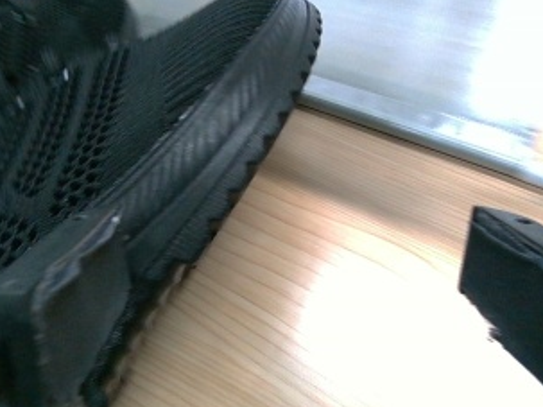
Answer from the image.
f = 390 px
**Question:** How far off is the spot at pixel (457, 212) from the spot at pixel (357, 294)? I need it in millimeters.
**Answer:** Straight-line distance, the spot at pixel (357, 294) to the spot at pixel (457, 212): 69mm.

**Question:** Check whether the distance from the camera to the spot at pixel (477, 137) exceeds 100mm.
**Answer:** yes

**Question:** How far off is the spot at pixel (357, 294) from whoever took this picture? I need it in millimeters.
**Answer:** Looking through the camera, the spot at pixel (357, 294) is about 180mm away.

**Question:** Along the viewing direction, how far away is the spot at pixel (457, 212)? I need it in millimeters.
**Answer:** The spot at pixel (457, 212) sits 199mm from the camera.

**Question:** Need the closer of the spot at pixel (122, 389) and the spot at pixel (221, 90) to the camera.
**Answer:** Between the spot at pixel (122, 389) and the spot at pixel (221, 90), the one closer to the camera is the spot at pixel (221, 90).

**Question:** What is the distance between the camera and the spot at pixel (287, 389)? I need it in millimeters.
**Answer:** Along the camera's viewing axis, the spot at pixel (287, 389) is 160mm out.

